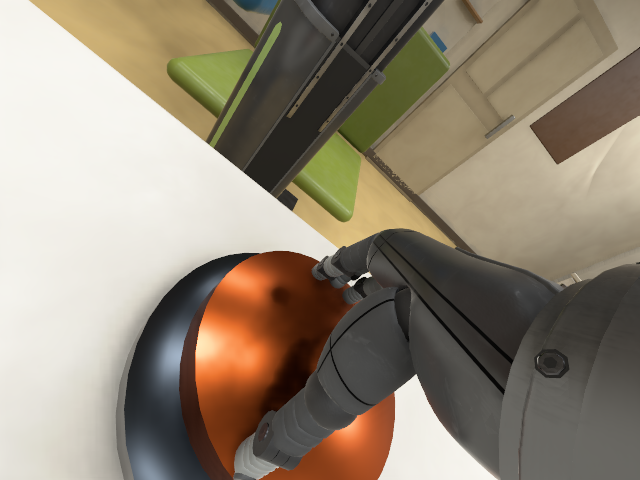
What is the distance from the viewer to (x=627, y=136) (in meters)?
2.664

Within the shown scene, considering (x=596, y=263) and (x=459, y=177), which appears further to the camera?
(x=596, y=263)

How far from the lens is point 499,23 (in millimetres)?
2332

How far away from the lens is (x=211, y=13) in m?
2.514

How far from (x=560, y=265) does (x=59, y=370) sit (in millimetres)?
4993

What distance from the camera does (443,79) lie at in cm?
264.7

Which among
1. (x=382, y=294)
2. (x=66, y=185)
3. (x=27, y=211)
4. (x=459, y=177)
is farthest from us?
(x=459, y=177)

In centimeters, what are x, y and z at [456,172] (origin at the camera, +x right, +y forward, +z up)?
(163.5, 317.8, 80.9)

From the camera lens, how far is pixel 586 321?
3.7 cm

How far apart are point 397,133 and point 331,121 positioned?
272.4 cm

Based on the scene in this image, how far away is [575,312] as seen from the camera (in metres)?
0.039

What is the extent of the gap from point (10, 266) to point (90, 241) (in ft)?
0.112

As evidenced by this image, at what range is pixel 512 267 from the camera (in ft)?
0.217

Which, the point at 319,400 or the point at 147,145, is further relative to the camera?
the point at 147,145

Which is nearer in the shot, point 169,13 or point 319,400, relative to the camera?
point 319,400

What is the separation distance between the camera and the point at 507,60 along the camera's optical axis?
7.926 ft

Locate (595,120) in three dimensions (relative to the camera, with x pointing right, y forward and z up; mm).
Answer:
(2724, 2623, 1182)

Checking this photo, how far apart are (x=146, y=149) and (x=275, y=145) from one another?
360 millimetres

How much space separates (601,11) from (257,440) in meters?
3.691

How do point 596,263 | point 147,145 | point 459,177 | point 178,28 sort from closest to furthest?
1. point 147,145
2. point 178,28
3. point 459,177
4. point 596,263

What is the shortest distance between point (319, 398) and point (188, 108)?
1.806m

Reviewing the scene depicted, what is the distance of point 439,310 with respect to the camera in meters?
0.061

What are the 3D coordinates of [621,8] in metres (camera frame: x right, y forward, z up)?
(2.447, 2.152, 1.879)
